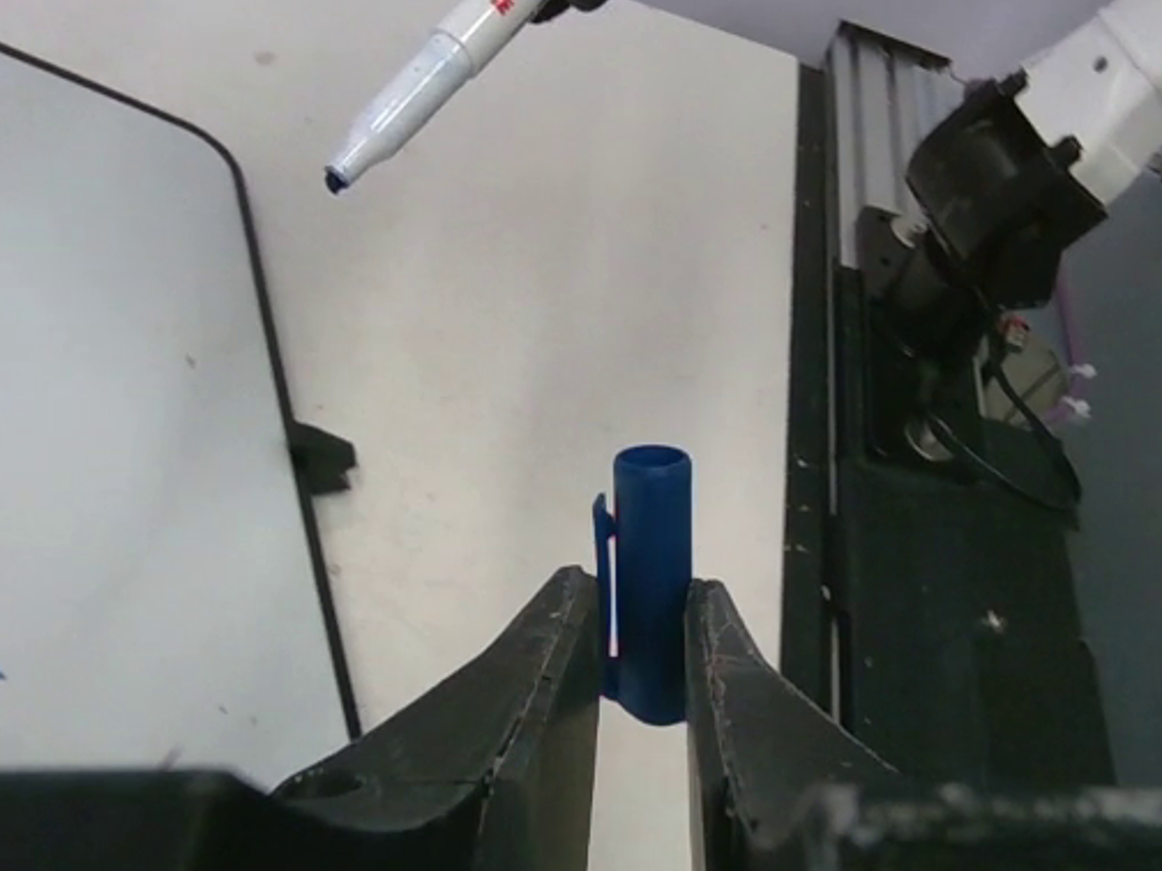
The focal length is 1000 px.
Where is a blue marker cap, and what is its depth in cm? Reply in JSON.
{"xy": [642, 588], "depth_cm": 14.1}
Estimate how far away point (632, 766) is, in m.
0.395
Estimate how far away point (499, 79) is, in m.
0.599
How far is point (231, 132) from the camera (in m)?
0.511
